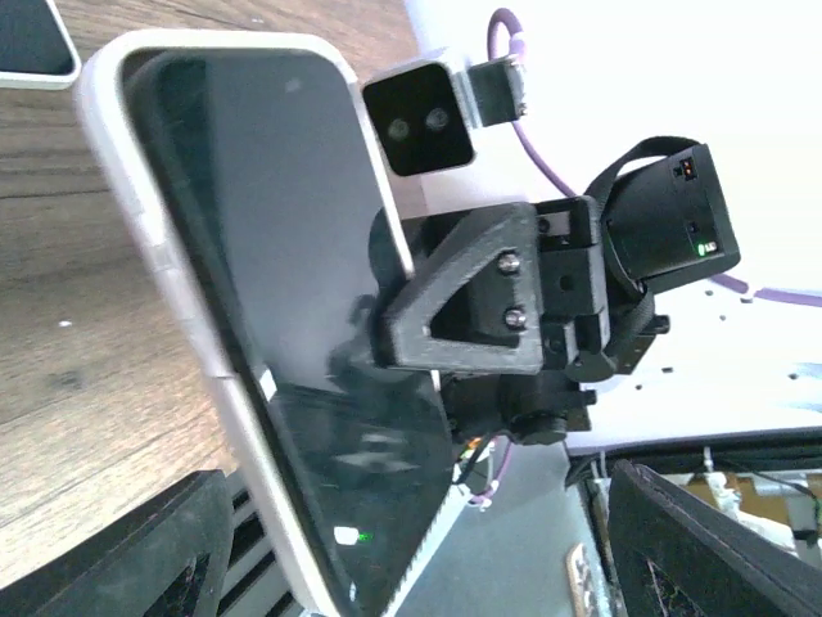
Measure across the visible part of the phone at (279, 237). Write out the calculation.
Real size ≈ 15.1 cm
Opposite edges: (187, 31), (418, 545)
Size in pixels = √((418 - 187)² + (545 - 31)²) = 564 px
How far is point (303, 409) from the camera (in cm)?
12.1
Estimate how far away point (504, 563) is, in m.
0.560
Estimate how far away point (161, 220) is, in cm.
9.7
